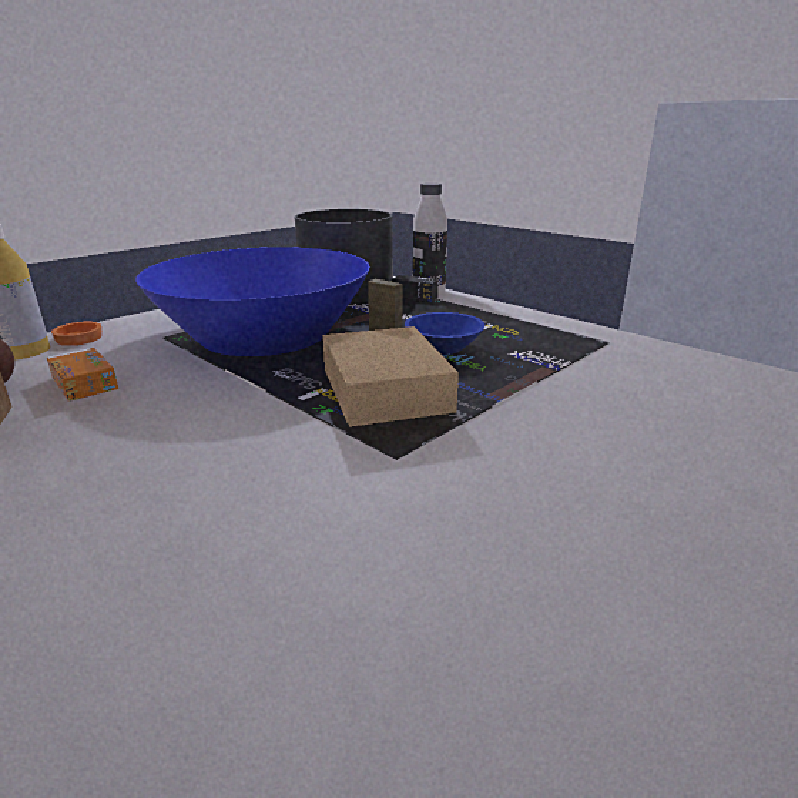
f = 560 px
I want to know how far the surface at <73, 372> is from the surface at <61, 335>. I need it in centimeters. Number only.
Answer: 15
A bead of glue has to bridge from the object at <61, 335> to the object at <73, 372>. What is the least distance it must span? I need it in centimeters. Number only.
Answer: 8
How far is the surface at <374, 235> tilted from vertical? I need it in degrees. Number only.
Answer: 0
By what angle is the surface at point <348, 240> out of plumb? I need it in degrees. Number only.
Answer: 0
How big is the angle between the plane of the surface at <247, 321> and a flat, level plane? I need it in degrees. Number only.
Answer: 56
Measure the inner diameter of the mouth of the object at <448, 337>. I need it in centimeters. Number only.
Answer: 8
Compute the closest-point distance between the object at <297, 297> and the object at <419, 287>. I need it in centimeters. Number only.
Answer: 10
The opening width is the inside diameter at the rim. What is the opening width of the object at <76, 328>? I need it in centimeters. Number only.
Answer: 4
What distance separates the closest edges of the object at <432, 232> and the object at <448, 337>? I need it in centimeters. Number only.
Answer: 18
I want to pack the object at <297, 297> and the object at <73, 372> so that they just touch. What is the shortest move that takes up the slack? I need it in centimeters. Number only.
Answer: 7
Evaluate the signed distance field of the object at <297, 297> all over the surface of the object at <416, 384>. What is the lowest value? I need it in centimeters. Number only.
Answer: 3
